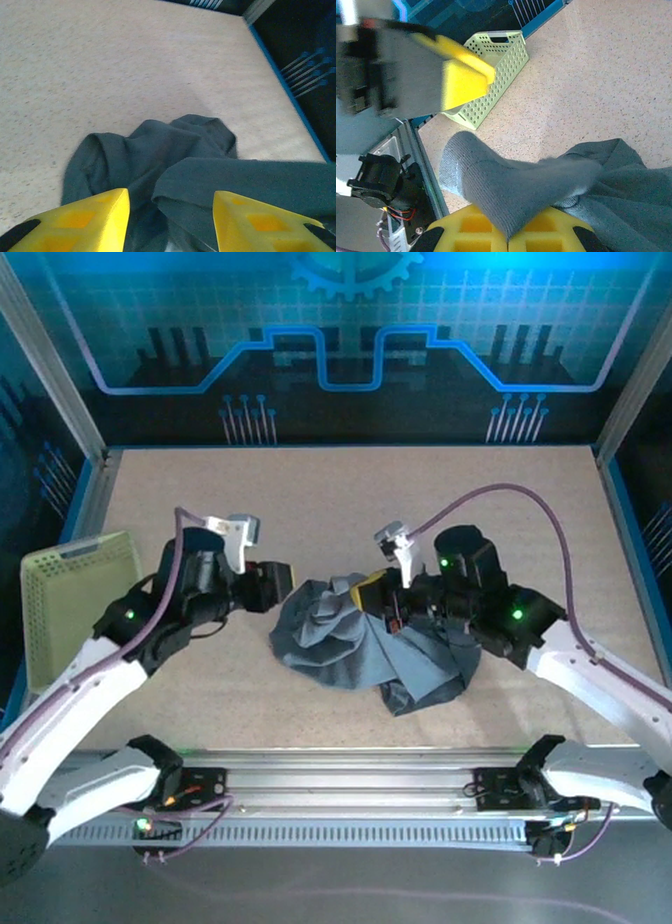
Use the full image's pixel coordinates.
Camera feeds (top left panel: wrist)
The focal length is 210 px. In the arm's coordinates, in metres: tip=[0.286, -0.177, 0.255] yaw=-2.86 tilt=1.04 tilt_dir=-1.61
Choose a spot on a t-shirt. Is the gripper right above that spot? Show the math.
T-shirt: at (157, 152)
Going straight down, the gripper lands at: (91, 222)
Error right in the image ≈ 0.067 m
Error up in the image ≈ 0.093 m
Image right, in the arm's axes = (cos(yaw), sin(yaw)) = (cos(-2.86), sin(-2.86)) = (-0.961, -0.278)
Image up, in the arm's axes = (-sin(yaw), cos(yaw)) = (0.278, -0.961)
Move = error right * image right + error up * image up = 0.067 * (-0.961, -0.278) + 0.093 * (0.278, -0.961) = (-0.039, -0.108) m
New position = tip + move = (0.286, -0.177) + (-0.039, -0.108) = (0.247, -0.285) m
Distance to move = sqrt((-0.039)^2 + (-0.108)^2) = 0.115 m
Lined up (within 0.02 m)? 0.115 >= 0.02, so no
